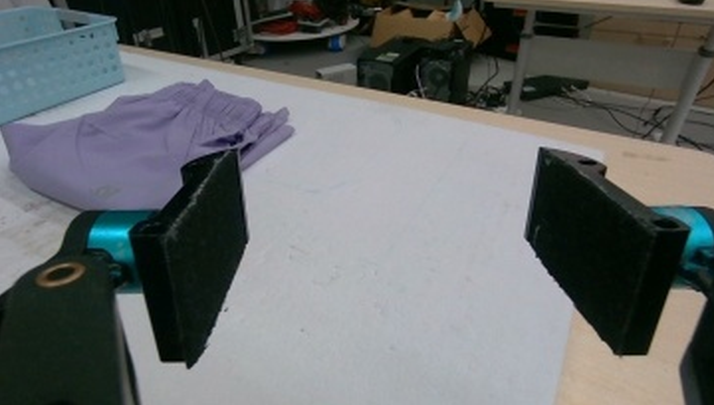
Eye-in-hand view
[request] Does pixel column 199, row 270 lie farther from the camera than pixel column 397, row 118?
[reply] no
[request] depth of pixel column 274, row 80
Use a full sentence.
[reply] Looking through the camera, pixel column 274, row 80 is about 60.4 centimetres away.
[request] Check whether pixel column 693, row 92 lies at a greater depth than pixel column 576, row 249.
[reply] yes
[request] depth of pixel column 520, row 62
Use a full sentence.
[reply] From the lens, pixel column 520, row 62 is about 172.1 centimetres away.
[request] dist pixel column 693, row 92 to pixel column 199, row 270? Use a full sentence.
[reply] Taking depth into account, pixel column 693, row 92 and pixel column 199, row 270 are 192.5 centimetres apart.
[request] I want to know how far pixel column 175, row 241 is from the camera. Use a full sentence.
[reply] The distance from the camera to pixel column 175, row 241 is 7.5 centimetres.
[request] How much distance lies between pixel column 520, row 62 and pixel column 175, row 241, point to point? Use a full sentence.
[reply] distance from pixel column 520, row 62 to pixel column 175, row 241 is roughly 187.0 centimetres
